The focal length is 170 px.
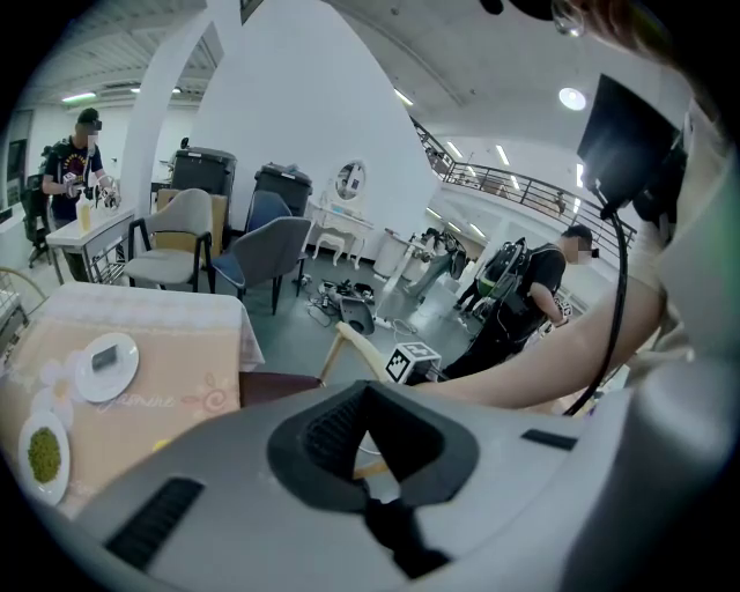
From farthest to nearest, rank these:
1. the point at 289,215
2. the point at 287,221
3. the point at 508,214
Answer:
the point at 508,214 → the point at 289,215 → the point at 287,221

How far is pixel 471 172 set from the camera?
4110mm

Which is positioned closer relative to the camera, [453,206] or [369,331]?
[369,331]

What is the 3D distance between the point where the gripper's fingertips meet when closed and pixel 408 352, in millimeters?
219

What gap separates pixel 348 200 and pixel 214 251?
1948mm

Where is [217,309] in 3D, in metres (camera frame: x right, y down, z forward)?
(-0.379, 0.032, 0.366)

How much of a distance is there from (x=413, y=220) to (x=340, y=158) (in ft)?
5.932

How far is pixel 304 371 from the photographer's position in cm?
102.8

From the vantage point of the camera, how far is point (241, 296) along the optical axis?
86.0 cm

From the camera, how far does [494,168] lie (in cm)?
355.6

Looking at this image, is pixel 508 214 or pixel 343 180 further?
pixel 508 214

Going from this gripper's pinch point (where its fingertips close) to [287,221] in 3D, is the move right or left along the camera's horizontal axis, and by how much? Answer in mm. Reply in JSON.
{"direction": "left", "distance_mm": 371}

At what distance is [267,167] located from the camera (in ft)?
4.207

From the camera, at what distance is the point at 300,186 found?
1.500 m

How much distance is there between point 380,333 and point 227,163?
7.345ft

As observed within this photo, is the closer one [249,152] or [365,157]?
[249,152]

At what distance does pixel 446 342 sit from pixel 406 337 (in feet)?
2.189

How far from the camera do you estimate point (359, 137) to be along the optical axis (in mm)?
1972

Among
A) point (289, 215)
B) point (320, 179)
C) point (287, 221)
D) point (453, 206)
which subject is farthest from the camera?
point (453, 206)

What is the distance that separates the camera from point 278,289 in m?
1.223

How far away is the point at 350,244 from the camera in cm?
289.0

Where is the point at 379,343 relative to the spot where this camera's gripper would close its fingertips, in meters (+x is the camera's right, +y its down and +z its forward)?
(0.113, 0.380, 1.452)

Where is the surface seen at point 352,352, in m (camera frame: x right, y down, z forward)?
(-0.115, 0.439, 1.343)

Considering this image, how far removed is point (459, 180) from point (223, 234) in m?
5.893

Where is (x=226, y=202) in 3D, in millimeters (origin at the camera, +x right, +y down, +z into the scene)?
(-1252, -840, 1195)

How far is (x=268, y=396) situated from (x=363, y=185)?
9.360ft

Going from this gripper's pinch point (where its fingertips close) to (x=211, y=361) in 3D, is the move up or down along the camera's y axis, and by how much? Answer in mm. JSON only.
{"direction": "down", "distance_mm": 73}
